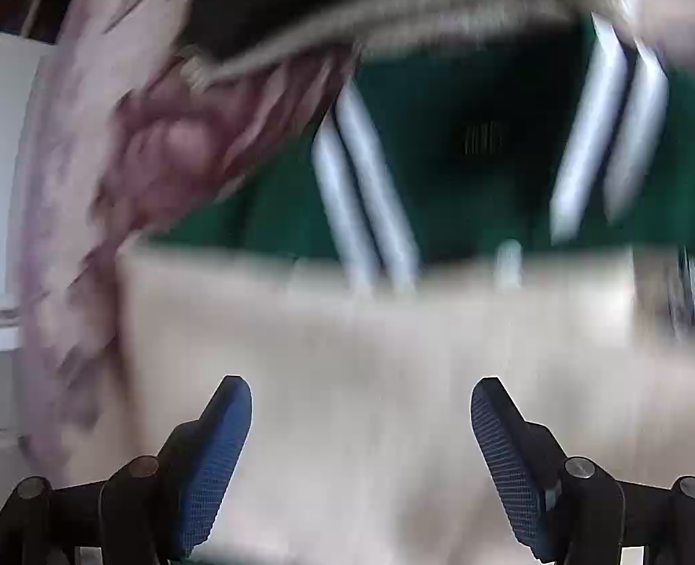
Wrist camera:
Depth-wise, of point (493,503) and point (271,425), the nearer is point (493,503).
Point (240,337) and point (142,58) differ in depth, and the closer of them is point (240,337).
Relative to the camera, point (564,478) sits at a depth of 6.7 centimetres.
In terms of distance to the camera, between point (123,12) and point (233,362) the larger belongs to point (123,12).
